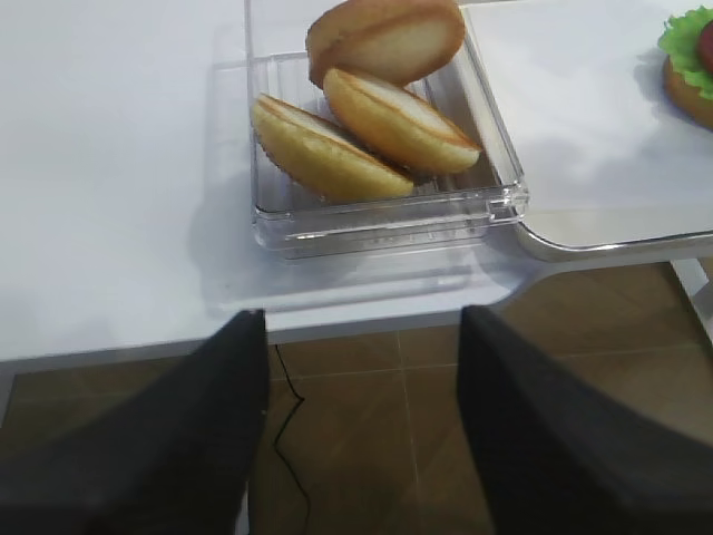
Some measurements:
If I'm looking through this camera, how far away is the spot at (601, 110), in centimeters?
approx. 39.6 cm
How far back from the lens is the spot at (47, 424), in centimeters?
approx. 106.3 cm
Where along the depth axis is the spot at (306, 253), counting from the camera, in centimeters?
approx. 30.8 cm
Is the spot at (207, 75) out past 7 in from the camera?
yep
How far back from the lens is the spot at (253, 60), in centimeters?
approx. 42.4 cm
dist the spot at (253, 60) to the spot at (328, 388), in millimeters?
approx. 786 mm
